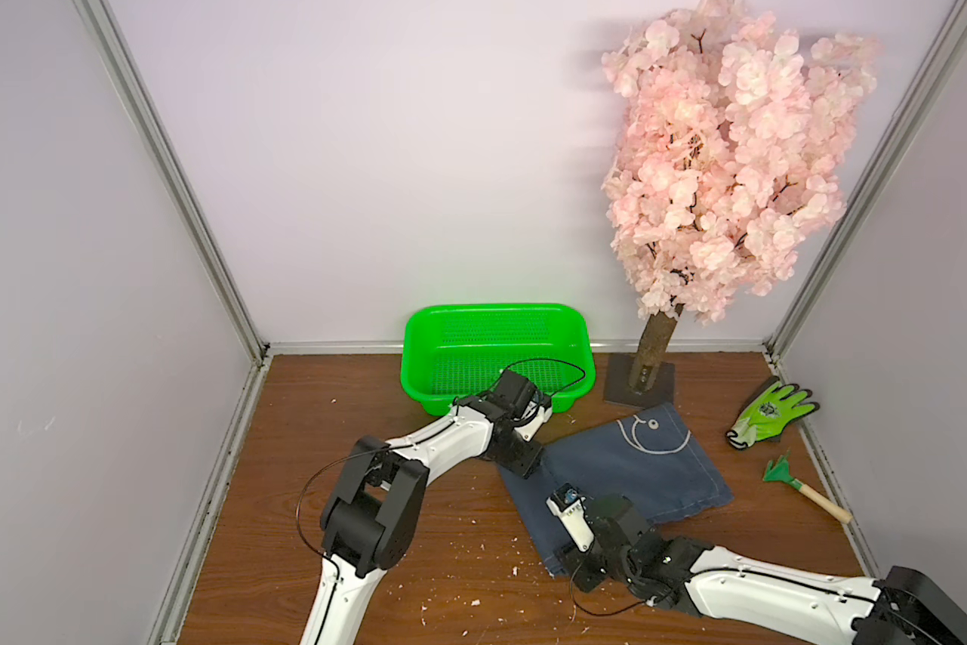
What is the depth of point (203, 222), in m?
1.007
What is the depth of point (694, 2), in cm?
75.6
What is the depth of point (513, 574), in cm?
90.1
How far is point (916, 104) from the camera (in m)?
0.829
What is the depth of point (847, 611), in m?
0.468
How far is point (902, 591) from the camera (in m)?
0.455
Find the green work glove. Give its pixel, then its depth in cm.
(774, 408), 109.7 cm
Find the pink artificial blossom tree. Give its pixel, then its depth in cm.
(728, 134), 66.9 cm
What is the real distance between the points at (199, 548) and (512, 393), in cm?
62.2
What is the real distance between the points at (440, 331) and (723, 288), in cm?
58.6
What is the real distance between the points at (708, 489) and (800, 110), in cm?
61.7
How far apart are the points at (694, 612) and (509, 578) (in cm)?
34.9
